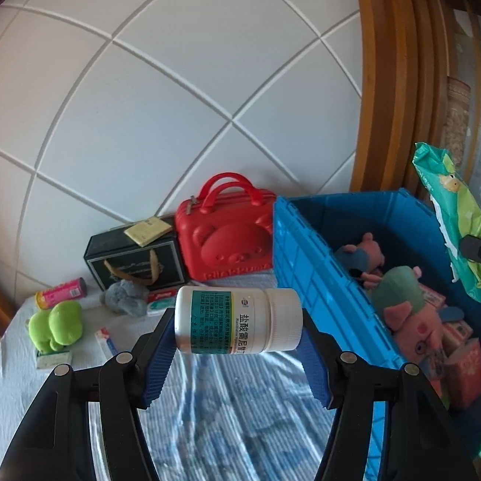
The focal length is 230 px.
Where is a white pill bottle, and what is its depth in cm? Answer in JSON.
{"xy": [215, 319], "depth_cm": 9.5}
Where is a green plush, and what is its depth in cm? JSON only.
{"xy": [55, 328], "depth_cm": 45.2}
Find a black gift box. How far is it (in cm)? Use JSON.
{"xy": [113, 246], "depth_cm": 56.3}
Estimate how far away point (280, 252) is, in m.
0.490
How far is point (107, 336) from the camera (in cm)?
52.0
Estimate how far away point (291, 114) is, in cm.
59.4
